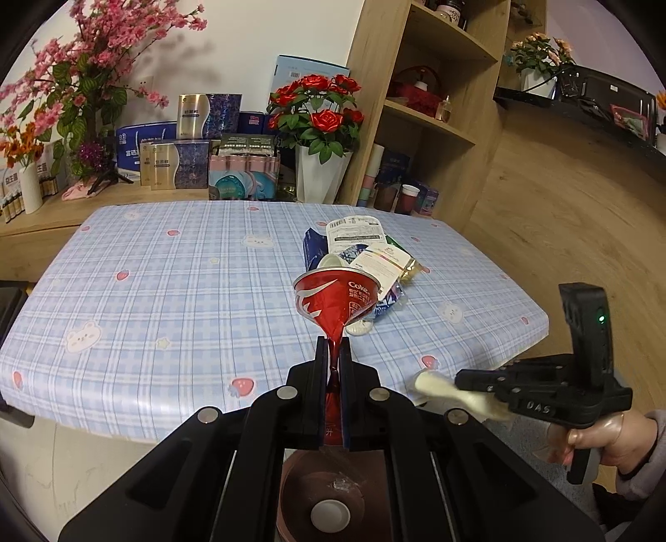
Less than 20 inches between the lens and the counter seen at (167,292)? yes
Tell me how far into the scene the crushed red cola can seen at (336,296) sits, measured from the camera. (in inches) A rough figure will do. Depth: 5 inches.
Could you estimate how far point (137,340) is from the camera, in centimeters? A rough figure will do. Estimated at 25 centimeters.
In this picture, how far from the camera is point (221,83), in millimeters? Approximately 699 millimeters.
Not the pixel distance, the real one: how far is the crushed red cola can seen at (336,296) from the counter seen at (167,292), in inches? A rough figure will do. They're about 13 inches apart.
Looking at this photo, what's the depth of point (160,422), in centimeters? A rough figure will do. 19 centimeters from the camera.
